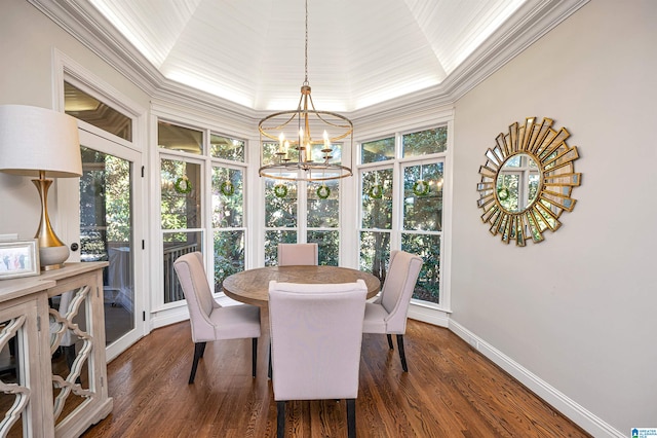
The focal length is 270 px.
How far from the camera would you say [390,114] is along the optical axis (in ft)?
11.9

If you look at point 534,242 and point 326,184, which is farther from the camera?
point 326,184

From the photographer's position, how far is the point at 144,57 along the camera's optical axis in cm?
263

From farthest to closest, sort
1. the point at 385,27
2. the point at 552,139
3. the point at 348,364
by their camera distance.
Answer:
the point at 385,27 > the point at 552,139 > the point at 348,364

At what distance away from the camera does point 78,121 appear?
2.08m

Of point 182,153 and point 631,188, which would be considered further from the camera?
point 182,153

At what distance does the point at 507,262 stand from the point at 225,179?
3482 millimetres

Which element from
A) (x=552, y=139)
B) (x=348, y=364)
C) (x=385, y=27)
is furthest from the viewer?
(x=385, y=27)

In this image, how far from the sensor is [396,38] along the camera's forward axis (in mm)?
3217

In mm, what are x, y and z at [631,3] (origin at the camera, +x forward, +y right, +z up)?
(1486, 1666, 1181)

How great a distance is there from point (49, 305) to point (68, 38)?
193 cm

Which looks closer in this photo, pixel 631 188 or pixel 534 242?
pixel 631 188

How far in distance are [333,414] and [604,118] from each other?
2501 millimetres

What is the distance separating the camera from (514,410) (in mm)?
1854

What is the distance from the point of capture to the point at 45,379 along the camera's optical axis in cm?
130

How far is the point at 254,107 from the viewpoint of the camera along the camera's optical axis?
395cm

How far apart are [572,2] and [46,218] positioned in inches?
139

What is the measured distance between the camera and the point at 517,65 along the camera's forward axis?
2.27 meters

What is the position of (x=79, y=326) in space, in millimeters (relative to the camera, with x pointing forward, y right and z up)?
(1629, -1499, -646)

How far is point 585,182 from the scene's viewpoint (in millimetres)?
1712

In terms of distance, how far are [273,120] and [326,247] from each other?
6.74ft

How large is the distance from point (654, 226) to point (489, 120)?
1569 mm

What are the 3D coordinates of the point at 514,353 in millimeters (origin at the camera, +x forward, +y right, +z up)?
(2250, 1549, -1114)
